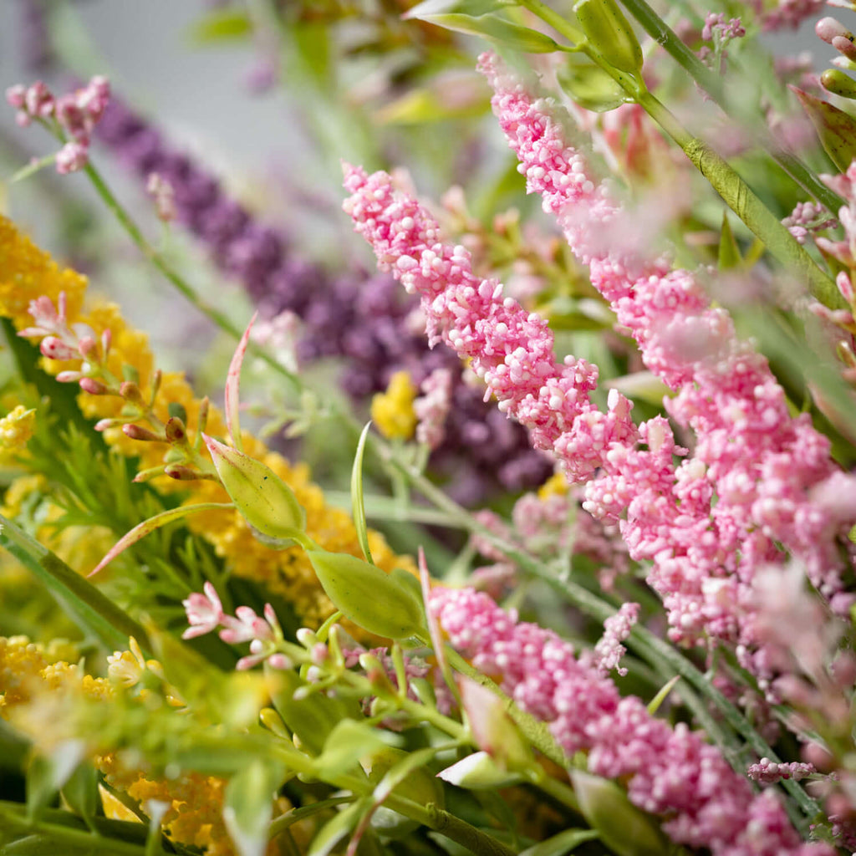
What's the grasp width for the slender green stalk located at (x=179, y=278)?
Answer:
about 0.2 centimeters
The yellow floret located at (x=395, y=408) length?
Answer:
about 1.3 centimeters
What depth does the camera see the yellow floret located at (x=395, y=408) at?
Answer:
about 23.3 centimeters
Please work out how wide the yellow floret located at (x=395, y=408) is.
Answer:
about 0.8 centimeters
